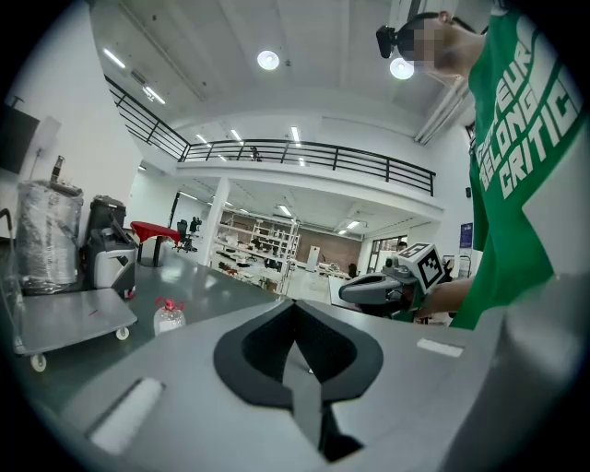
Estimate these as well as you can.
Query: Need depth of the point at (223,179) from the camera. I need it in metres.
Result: 3.449 metres or so.
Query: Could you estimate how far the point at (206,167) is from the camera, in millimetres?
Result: I'd say 3561 millimetres.
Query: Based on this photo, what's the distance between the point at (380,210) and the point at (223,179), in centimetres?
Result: Roughly 469.6 centimetres in a straight line.
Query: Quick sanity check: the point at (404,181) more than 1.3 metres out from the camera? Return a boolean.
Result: true
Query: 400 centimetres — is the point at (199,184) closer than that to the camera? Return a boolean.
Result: false
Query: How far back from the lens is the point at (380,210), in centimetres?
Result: Depth: 397.1 centimetres.
